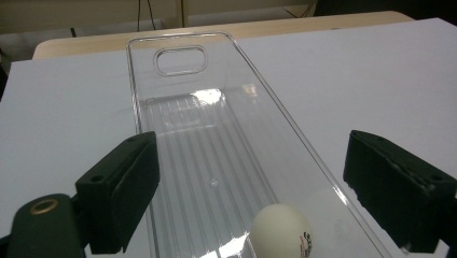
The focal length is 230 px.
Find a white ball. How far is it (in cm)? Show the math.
Pixel: (279, 234)
Edge pixels: (251, 231), (309, 231)
Apparent size = 309 − 251 = 58 px
True size ≈ 3.7 cm
Depth = focal length × true size / apparent size = 230 × 3.7 / 58 = 14.7 cm
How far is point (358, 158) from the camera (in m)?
0.09
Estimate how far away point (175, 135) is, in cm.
23.4
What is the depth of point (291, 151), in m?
0.16
